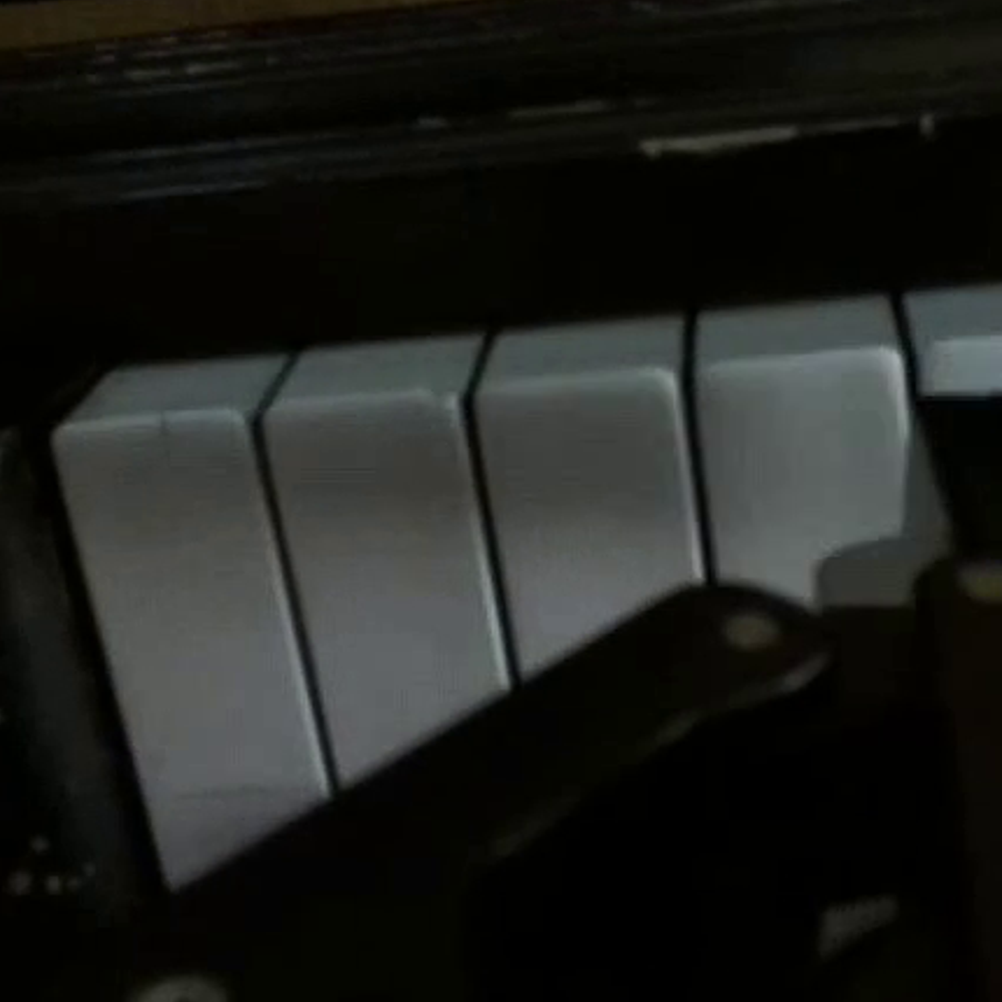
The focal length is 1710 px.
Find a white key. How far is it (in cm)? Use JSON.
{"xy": [152, 441], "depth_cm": 18.0}
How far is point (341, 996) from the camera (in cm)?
8.7
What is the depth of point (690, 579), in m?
0.184
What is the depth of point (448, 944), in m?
0.091
